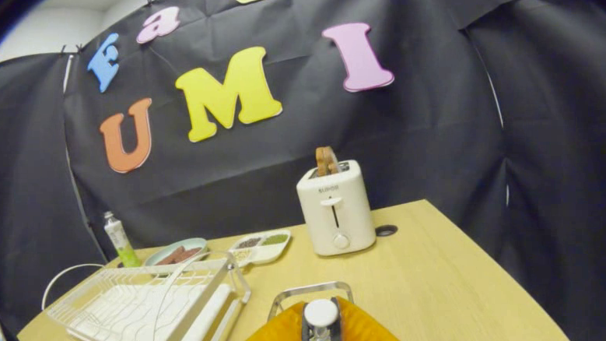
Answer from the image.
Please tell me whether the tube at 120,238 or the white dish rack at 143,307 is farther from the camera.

tube

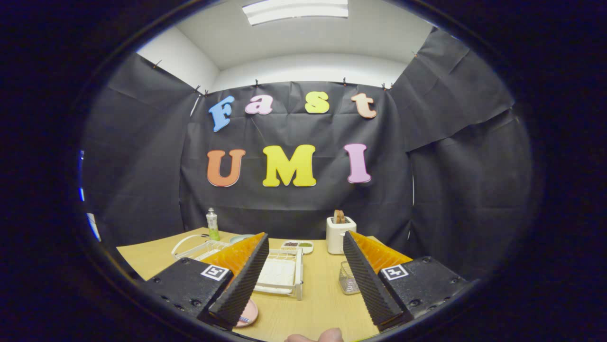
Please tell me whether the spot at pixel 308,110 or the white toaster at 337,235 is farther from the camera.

spot at pixel 308,110

